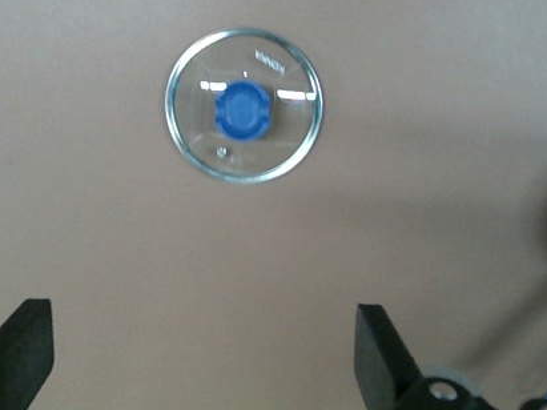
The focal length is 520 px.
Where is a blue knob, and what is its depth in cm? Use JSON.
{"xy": [242, 113], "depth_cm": 49.3}
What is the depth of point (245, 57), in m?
0.565
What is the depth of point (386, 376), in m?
0.118
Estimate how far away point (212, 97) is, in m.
0.576
